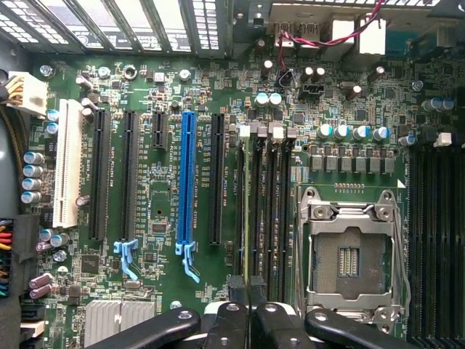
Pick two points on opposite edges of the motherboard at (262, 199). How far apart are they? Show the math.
True size ≈ 26.8 cm
Edge pixels: (29, 202), (408, 198)
Size in pixels = sqrt((408 - 29)^2 + (202 - 198)^2) = 379 px
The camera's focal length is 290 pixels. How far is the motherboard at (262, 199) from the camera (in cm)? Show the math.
Depth = focal length * true size / size in pixels = 290 * 26.8 / 379 = 20.5 cm
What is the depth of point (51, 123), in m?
0.197
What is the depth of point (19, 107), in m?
0.183
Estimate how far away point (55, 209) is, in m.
0.187
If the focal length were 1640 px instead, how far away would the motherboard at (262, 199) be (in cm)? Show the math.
Depth = focal length * true size / size in pixels = 1640 * 26.8 / 379 = 116.0 cm
